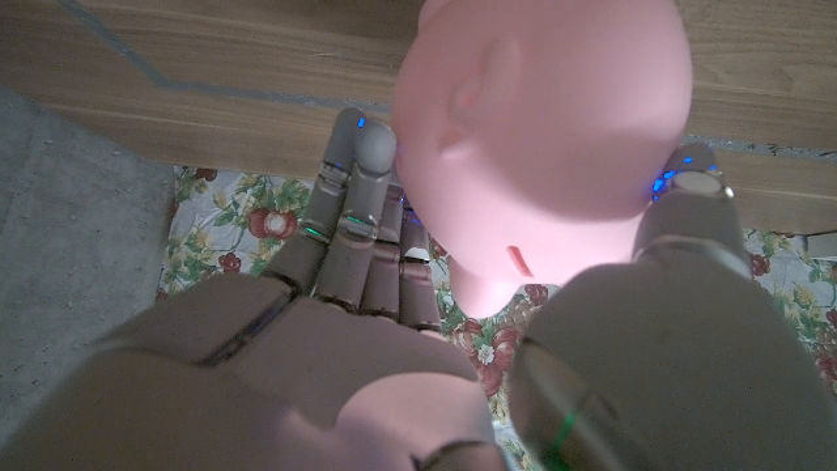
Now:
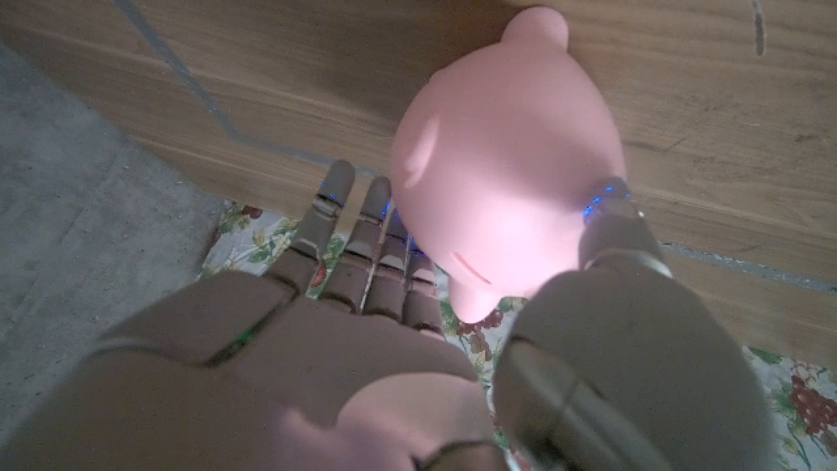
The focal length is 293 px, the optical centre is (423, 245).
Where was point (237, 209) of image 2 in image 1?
[190, 174]
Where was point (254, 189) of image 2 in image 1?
[202, 146]
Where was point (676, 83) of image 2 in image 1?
out of view
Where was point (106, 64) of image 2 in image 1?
out of view
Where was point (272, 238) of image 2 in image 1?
[234, 198]
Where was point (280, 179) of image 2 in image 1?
[225, 129]
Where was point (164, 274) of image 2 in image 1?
[129, 252]
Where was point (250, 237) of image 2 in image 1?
[211, 201]
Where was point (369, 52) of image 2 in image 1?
out of view
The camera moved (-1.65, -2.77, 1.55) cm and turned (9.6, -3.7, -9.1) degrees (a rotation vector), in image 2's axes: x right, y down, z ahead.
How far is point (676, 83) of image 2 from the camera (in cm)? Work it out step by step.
Same point in image 1: out of view, so can't triangulate
Depth by eye ~ 15.4 cm
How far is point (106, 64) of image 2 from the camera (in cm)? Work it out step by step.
Same point in image 1: out of view, so can't triangulate
Depth by eye ~ 27.6 cm
